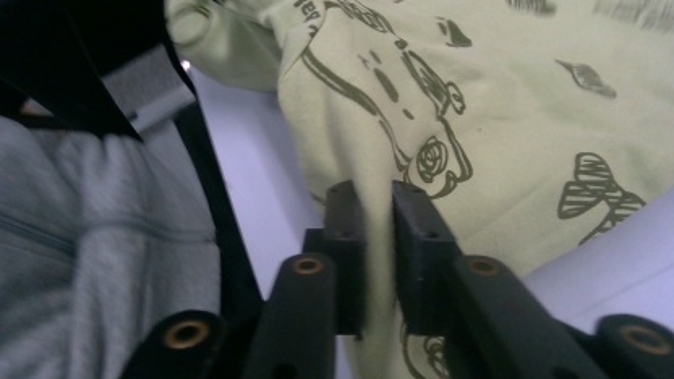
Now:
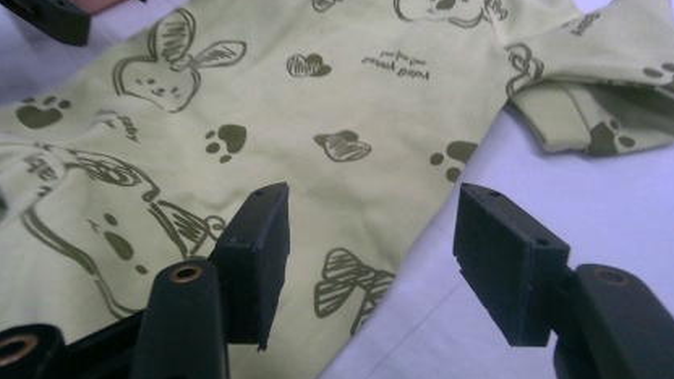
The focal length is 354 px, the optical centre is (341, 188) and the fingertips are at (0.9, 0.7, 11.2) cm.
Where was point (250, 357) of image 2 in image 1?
[488, 231]
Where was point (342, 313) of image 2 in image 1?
[580, 222]
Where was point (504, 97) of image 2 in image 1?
out of view
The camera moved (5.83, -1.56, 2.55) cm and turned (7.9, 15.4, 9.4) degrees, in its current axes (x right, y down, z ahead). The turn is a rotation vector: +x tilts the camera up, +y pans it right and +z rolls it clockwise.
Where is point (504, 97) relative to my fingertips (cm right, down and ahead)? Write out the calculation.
In image 1: out of view, so can't triangulate
Depth by eye ~ 19.5 cm
Right of the camera = (x - centre x) * depth / focal length = (504 - 341) * 19.5 / 354 = 9.0 cm
Down from the camera = (y - centre y) * depth / focal length = (97 - 188) * 19.5 / 354 = -5.0 cm
Offset = (right, down, depth) - fingertips = (9.0, -5.0, 19.5) - (0.9, 0.7, 11.2) = (8.1, -5.7, 8.3) cm
If I closed now, would that point be between the fingertips? no
